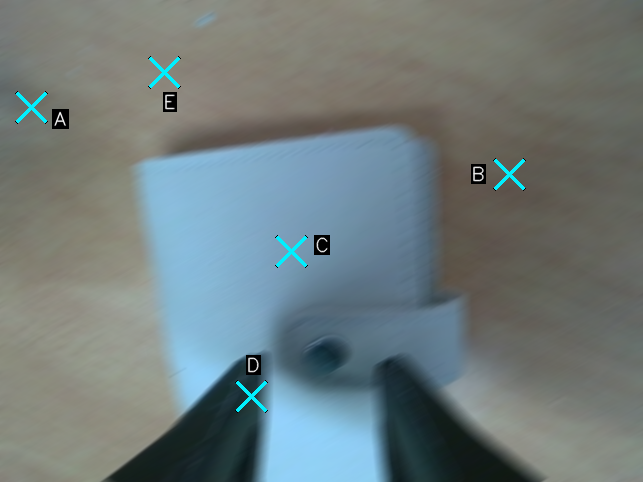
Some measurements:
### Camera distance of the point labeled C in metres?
It's 0.097 meters away.

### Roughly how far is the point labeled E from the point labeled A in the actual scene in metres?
0.047 meters

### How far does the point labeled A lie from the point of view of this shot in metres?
Depth: 0.122 meters.

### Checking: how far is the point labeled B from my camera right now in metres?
I'd say 0.102 meters.

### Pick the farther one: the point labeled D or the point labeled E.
The point labeled E is deeper.

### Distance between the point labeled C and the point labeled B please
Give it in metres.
About 0.060 meters.

